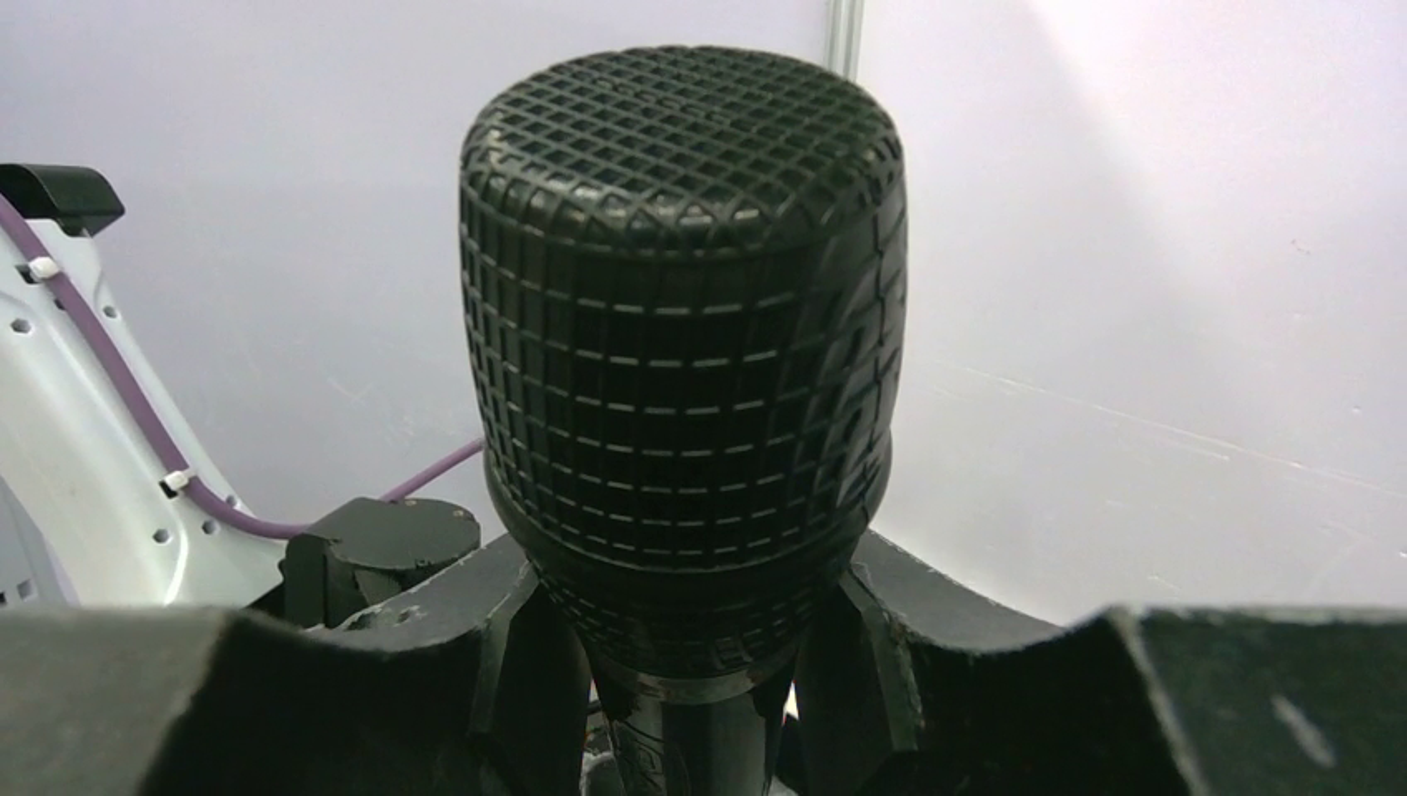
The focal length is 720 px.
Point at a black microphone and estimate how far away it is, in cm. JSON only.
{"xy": [681, 173], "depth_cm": 5.1}
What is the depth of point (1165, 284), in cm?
59.6
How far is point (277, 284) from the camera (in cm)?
62.8
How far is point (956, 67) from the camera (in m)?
0.732
